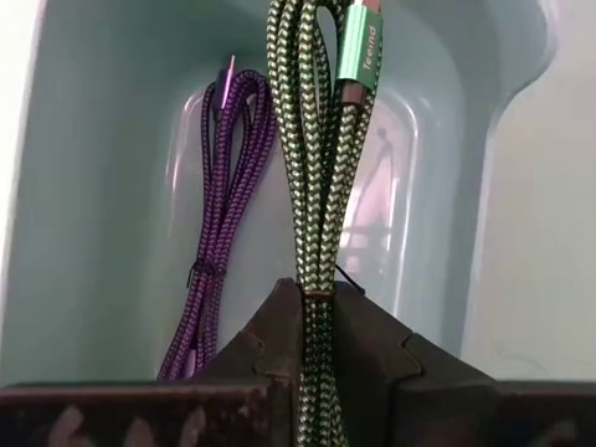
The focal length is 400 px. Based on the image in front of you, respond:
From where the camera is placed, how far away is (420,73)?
174 mm

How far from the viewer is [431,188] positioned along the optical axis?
18.3cm

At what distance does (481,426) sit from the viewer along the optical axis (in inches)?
1.49

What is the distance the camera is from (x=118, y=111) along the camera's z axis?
15.3 centimetres

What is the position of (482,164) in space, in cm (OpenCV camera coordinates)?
(6.7, -2.2, 15.0)

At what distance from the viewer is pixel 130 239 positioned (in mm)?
173

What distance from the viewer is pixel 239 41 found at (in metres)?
0.170

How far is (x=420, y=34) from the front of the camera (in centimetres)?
15.5

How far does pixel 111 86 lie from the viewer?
0.476 feet

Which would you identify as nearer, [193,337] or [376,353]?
[376,353]

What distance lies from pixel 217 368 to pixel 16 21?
0.209 meters

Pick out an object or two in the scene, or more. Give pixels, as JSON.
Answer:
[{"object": "purple braided cable", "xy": [220, 211]}, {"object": "green cable", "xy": [309, 186]}]

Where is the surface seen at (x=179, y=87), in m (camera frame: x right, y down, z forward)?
(-0.053, -0.061, 0.177)

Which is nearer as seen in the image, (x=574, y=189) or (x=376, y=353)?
(x=376, y=353)

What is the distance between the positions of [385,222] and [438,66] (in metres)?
0.069

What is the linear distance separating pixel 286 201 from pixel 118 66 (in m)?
0.085

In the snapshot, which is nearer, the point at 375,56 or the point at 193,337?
the point at 375,56

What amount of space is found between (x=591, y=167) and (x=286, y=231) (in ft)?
0.470
